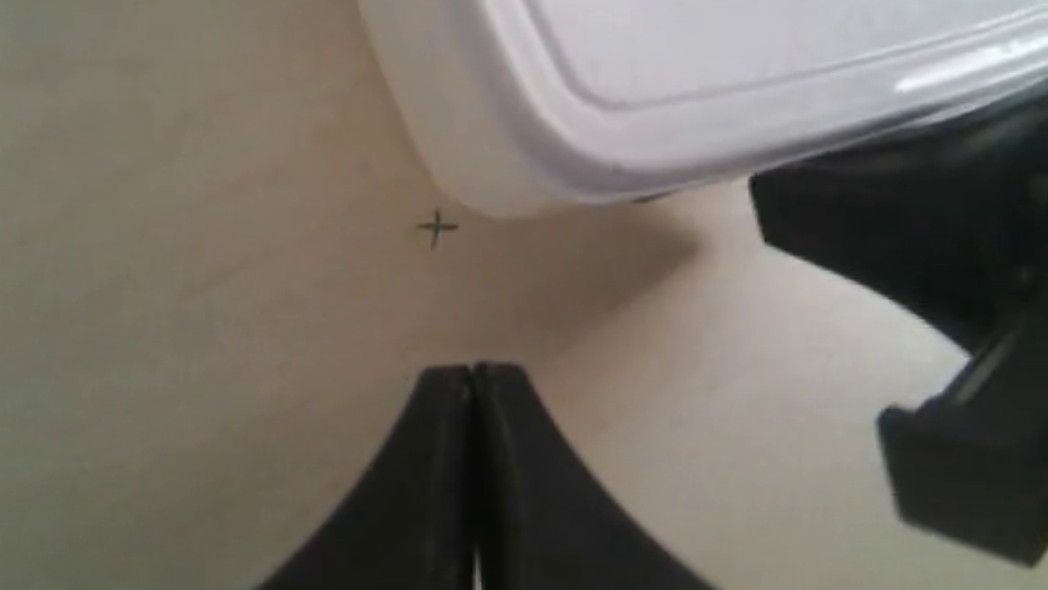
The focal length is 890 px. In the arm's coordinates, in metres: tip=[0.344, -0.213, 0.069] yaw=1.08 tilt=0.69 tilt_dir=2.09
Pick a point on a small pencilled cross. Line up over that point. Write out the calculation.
Small pencilled cross: pixel (440, 229)
Going straight down, the gripper lands at: (313, 412)
Error right in the picture ~ 0.030 m
Error up in the picture ~ 0.043 m
Picture right, in the arm's axes = (cos(yaw), sin(yaw)) = (cos(1.08), sin(1.08)) = (0.471, 0.882)
Picture up, in the arm's axes = (-sin(yaw), cos(yaw)) = (-0.882, 0.471)
Move = error right * picture right + error up * picture up = 0.030 * (0.471, 0.882) + 0.043 * (-0.882, 0.471) = (-0.024, 0.047) m
Goal = tip + move = (0.344, -0.213) + (-0.024, 0.047) = (0.320, -0.166) m
Length of the move = sqrt((-0.024)**2 + 0.047**2) = 0.053 m
Already lined up (within 0.02 m)? 0.053 >= 0.02, so no
